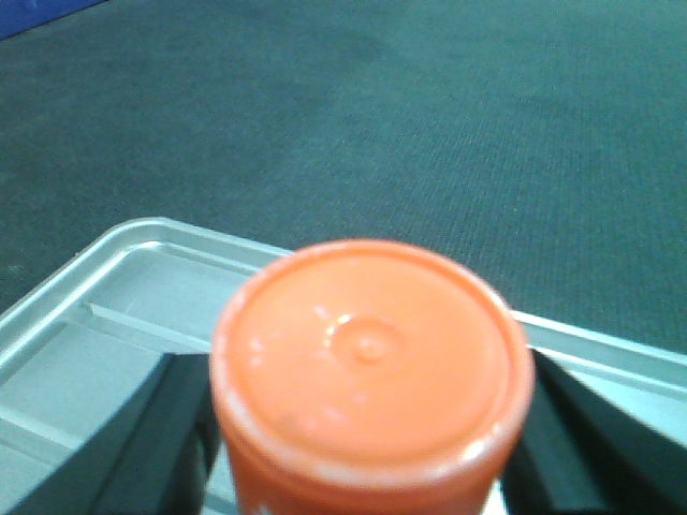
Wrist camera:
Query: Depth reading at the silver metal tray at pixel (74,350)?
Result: Approx. 0.170 metres
